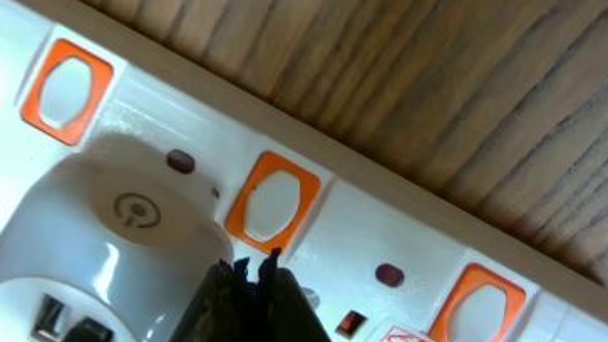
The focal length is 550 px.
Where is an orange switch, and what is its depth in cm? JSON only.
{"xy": [478, 317], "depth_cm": 12.5}
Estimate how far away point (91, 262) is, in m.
0.096
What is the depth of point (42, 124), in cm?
12.6
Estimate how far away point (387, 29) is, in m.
0.129
